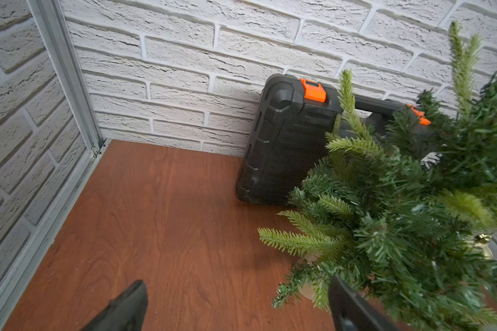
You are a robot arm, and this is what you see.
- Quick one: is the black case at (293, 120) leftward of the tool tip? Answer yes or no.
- no
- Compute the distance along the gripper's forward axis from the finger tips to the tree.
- about 4.4 inches
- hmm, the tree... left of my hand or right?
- right
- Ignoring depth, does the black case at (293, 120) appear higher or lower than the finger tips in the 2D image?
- higher
